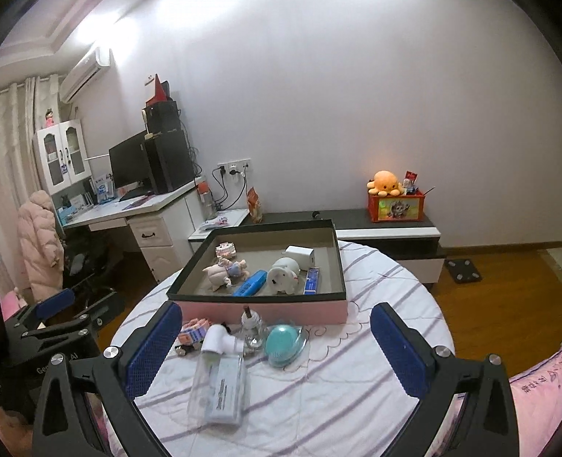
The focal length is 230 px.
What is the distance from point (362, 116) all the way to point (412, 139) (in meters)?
0.34

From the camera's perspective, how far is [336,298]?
0.28m

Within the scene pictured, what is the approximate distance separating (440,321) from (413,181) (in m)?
1.21

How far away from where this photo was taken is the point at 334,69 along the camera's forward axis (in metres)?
1.05

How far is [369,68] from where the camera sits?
3.299 feet

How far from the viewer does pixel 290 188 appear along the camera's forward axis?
144.5 centimetres

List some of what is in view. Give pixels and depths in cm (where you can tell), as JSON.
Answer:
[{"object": "small glass bottle", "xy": [252, 325]}, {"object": "white striped cloth", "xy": [352, 392], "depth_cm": 19.4}, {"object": "white charger", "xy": [299, 253], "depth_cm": 40.2}, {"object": "white cap", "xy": [215, 340], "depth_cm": 24.7}, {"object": "orange box", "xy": [396, 206], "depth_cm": 114.0}]

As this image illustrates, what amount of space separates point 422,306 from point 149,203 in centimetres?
131.1

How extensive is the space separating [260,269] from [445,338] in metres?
0.33

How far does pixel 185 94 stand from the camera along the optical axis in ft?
4.13

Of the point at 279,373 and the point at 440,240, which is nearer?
the point at 279,373

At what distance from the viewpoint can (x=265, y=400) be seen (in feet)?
0.67

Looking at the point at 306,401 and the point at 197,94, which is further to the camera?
the point at 197,94

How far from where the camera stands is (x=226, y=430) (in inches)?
6.59

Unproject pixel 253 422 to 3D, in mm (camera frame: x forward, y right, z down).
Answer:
(177, -29, 211)

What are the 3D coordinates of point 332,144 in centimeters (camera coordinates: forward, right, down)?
(127.2, 31.1, -50.7)

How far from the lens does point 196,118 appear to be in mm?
1332
